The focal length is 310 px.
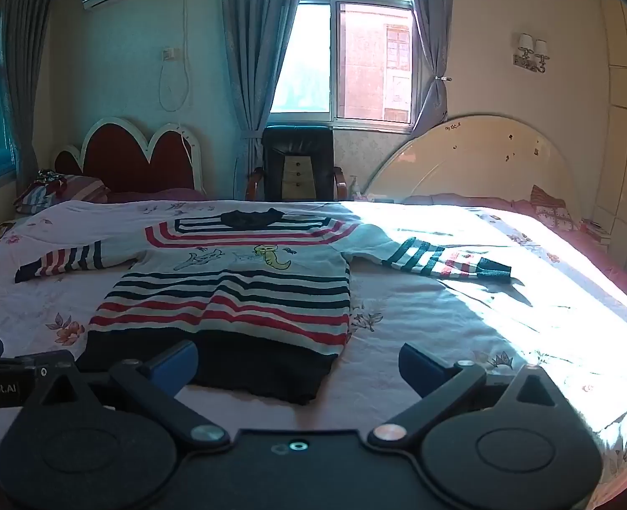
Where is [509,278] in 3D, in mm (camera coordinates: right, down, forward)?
(405, 42, 548)

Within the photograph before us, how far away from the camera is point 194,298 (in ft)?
1.521

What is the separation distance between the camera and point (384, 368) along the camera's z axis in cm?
36.2

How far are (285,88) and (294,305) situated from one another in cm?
182.0

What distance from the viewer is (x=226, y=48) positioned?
5.157ft

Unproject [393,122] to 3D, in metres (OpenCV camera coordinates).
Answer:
(0.543, -0.892, 1.908)

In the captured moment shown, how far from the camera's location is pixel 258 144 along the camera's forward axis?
1.841m

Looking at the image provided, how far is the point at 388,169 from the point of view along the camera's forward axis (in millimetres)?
2010

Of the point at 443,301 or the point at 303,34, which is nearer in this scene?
the point at 443,301

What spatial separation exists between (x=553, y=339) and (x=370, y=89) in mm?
1880

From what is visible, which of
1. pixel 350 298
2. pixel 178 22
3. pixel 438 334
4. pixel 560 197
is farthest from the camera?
pixel 560 197

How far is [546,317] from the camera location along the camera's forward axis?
0.435 meters

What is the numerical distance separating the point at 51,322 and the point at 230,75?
1.756 metres

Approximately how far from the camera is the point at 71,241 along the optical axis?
0.654 meters

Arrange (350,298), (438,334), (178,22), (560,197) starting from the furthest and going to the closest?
(560,197) > (178,22) > (350,298) > (438,334)

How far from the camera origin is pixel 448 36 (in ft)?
4.842

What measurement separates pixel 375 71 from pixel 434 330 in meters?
1.884

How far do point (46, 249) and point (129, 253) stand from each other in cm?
31.8

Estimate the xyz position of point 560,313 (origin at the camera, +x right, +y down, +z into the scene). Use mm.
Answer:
(462, 101, 436)

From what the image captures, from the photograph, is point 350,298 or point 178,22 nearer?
point 350,298

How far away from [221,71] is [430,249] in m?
1.819

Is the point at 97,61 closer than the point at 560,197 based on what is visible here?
Yes

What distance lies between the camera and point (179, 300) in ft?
1.504
